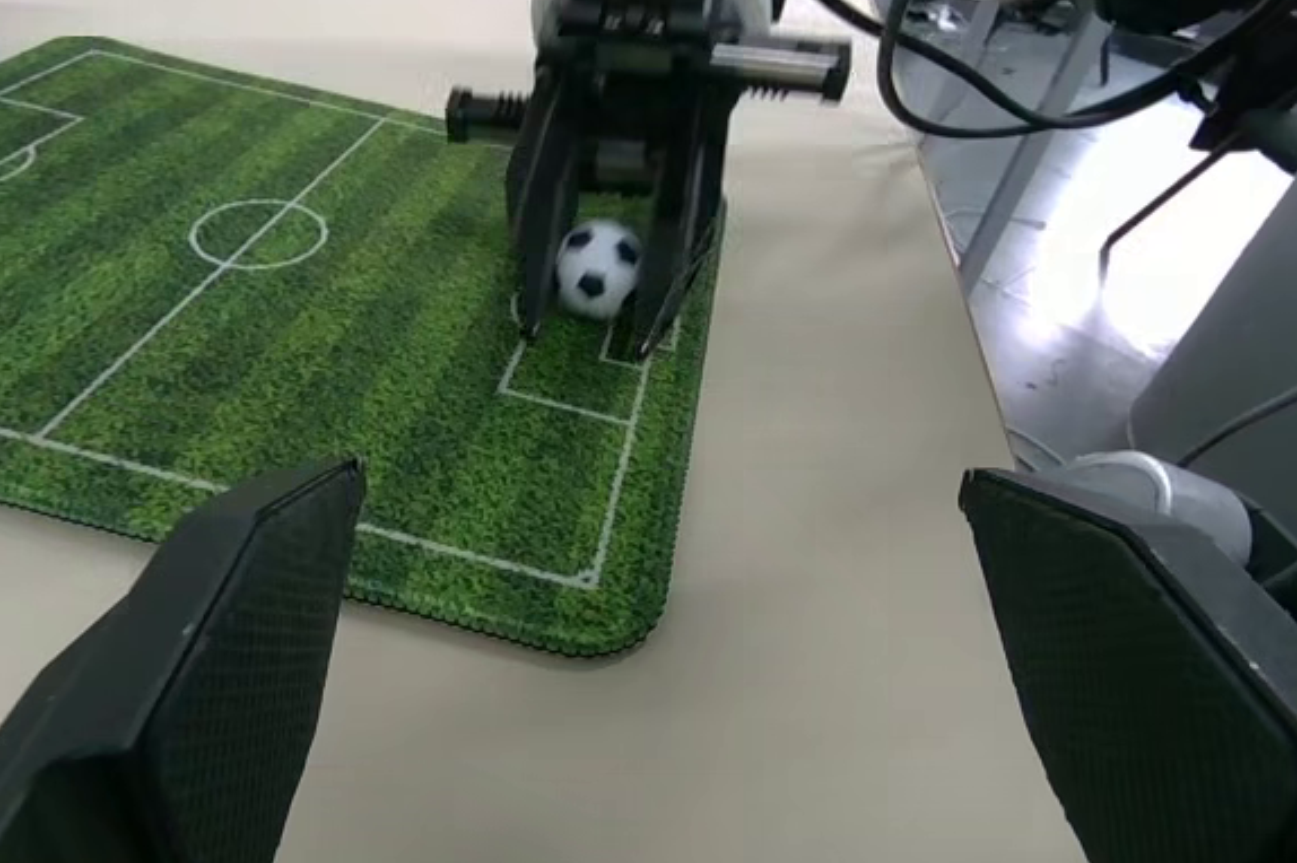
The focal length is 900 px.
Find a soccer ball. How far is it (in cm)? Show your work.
Position in the image: (602, 251)
Endpoints: (597, 220), (597, 319)
Apparent span = 319 − 220 = 99 px
Real span ≈ 2.4 cm
Distance = focal length × real span ÷ apparent span = 900 × 2.4 ÷ 99 = 21.8 cm
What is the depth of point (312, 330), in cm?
19.8
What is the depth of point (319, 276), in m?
0.216
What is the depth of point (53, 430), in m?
0.163
